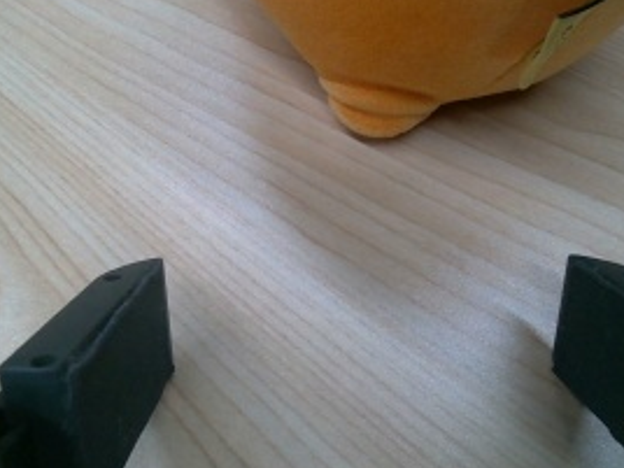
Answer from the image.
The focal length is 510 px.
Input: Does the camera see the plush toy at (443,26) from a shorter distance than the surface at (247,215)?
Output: Yes.
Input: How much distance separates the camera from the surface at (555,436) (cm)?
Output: Somewhere near 9.7cm.
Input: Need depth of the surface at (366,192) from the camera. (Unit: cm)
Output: It's 12.7cm away.
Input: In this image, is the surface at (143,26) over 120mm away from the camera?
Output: Yes.
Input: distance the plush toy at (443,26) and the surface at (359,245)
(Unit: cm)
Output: It comes to 5.0cm.
